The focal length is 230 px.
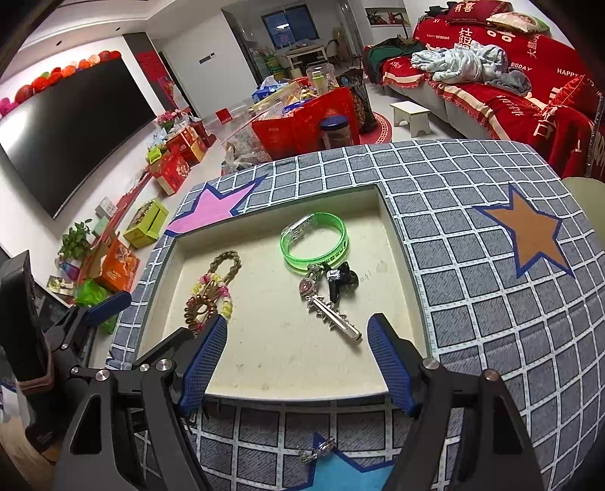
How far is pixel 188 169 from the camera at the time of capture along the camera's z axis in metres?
2.178

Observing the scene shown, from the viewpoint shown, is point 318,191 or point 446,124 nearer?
point 318,191

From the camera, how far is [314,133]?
644 mm

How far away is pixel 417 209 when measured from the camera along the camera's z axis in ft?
0.809

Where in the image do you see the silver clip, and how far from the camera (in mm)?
[337, 321], 191 mm

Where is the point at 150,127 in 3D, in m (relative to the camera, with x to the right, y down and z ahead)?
(-1.822, -1.630, 2.144)

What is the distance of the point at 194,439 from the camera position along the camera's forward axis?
16.1 cm

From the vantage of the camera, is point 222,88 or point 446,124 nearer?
point 446,124

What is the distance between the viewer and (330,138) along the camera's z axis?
63.4cm

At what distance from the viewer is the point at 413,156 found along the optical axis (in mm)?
311

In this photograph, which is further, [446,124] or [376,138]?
[446,124]

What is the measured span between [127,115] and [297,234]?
274.2 cm

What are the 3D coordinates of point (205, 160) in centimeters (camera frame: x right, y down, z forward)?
(-98.3, -106.6, 224.1)

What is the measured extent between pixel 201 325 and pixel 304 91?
100.7 centimetres

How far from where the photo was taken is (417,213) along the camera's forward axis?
0.797 feet

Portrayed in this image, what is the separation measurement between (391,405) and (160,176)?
2.303 metres

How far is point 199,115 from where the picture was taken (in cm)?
372.7

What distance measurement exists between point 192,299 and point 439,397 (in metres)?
0.239
